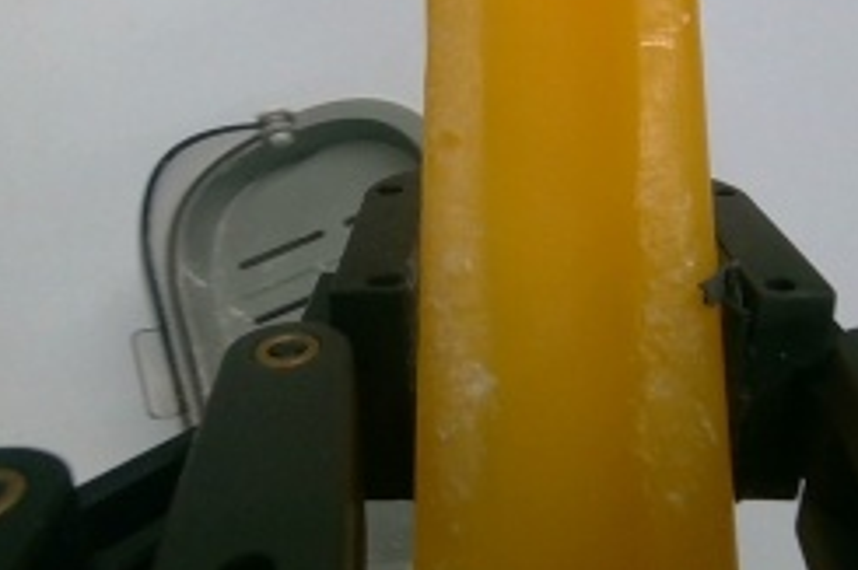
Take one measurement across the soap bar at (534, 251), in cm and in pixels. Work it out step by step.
True span ≈ 3.2 cm
Edges: (421, 251), (716, 251)
Span in pixels = 716 − 421 = 295 px
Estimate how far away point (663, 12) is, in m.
0.088
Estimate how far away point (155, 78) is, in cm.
25.2
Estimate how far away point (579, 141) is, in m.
0.084
